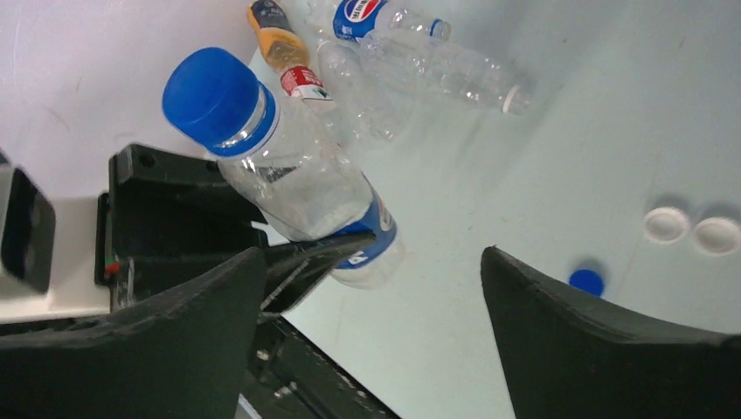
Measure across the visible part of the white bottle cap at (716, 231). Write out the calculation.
Actual size ~ 3.1 cm
Edge pixels: (716, 217), (716, 255)
Apparent size = 255 - 217 = 38 px
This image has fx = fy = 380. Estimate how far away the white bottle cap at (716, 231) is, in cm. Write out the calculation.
Distance from the camera = focal length * actual size / apparent size = 380 * 3.1 / 38 = 31.0 cm
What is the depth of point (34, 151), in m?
0.554
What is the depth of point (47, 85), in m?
0.535
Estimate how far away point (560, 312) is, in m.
0.084
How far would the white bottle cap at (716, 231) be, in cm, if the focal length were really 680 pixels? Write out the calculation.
Distance from the camera = focal length * actual size / apparent size = 680 * 3.1 / 38 = 55.5 cm
